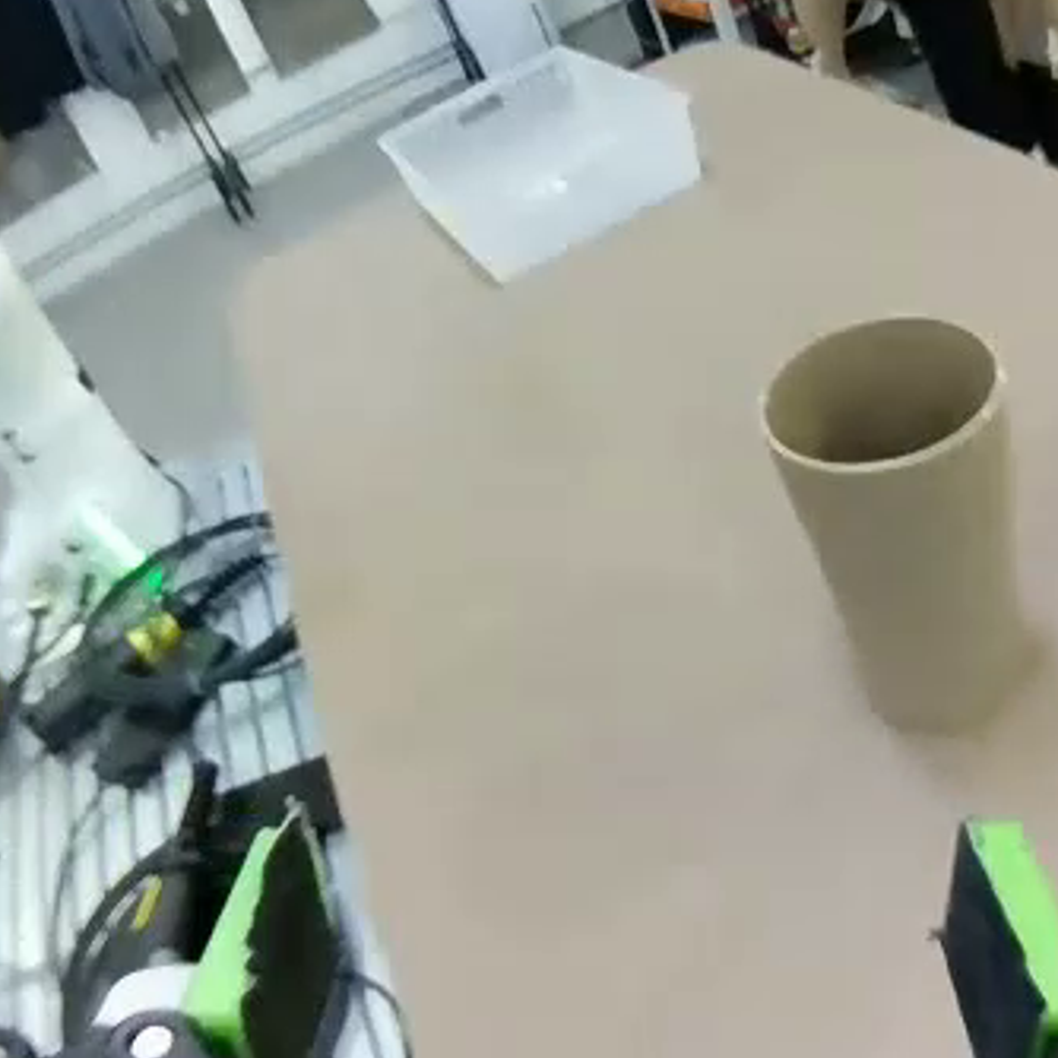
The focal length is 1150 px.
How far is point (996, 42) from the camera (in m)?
2.112
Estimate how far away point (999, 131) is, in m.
2.194
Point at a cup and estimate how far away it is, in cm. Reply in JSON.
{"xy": [901, 517], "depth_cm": 36.8}
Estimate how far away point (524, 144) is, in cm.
109.4
